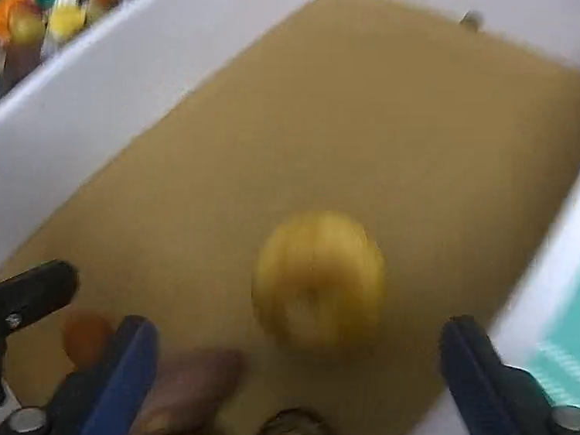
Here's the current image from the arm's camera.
1. The arm must reach the sweet potato, starting from the melon; which direction across the image is that, left or right?
Left
2. If the two objects switched spots, which would shift right in the camera's view, the sweet potato or the melon?
The sweet potato
3. If the robot collected items in top-down order as shown in the photo, which of the sweet potato or the melon would be collected later?
The sweet potato
4. Printing this photo line by line beginning at the top, would the melon start printing later than the sweet potato?
No
5. Would someone who claims the box located at 42,100 lies right of the image centre be mistaken?
Yes
